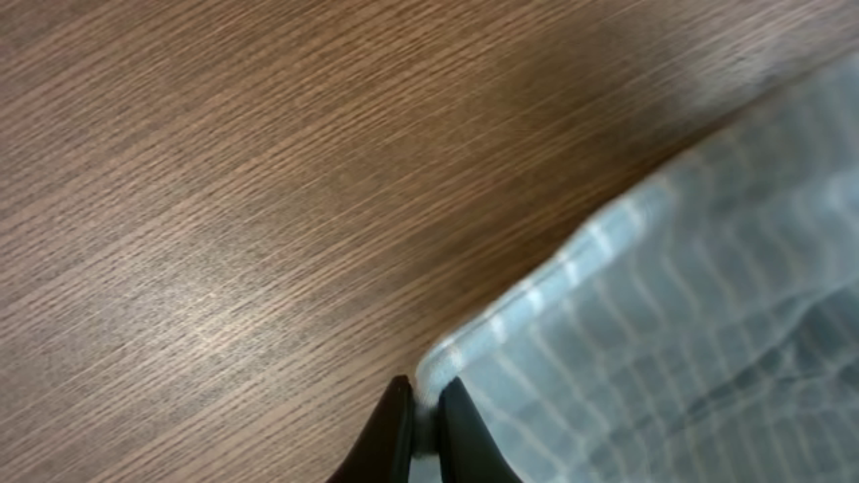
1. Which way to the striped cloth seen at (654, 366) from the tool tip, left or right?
right
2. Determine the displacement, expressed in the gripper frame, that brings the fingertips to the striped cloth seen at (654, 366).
3.0 inches right, 1.2 inches down, 1.6 inches forward
